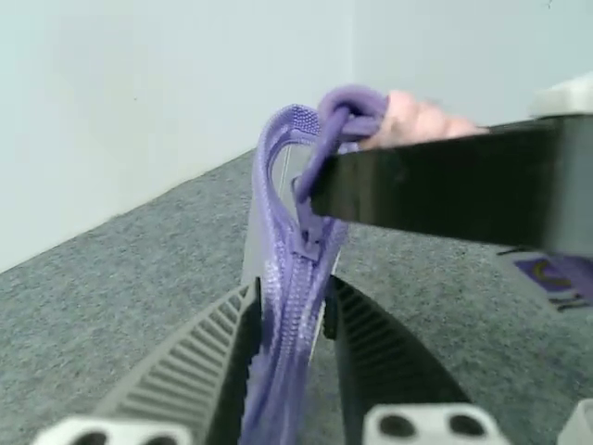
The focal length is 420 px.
What distance is point 508,341 from the camera at? [cm] A rough figure will do. Don't use digits.
Thirty-three centimetres
I'd like the distance from the camera to point 122,421. [cm] A rough figure will do. Don't use digits.
Eight centimetres
How do point 232,96 and point 30,55 compare, which is closer to the camera?
Point 30,55
Of point 471,313 and point 199,46, which has the smaller depth?
Point 471,313
Depth of point 327,360 from the viewer? [cm] A rough figure will do. Don't use digits.
Thirty-two centimetres
Measure point 508,341 to point 199,46, straight line. [cm] A rough figure will do. Don't use digits.
Forty-eight centimetres
